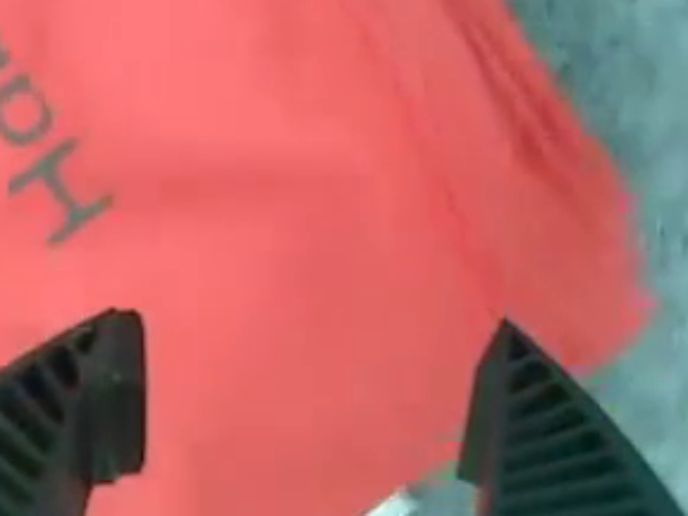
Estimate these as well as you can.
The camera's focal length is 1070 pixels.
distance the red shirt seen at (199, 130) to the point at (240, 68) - 1.5 cm
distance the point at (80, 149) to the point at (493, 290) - 9.3 cm
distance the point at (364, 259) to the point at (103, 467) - 11.6 cm
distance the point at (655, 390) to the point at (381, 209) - 7.8 cm
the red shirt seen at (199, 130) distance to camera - 21.8 cm
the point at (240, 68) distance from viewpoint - 21.5 cm
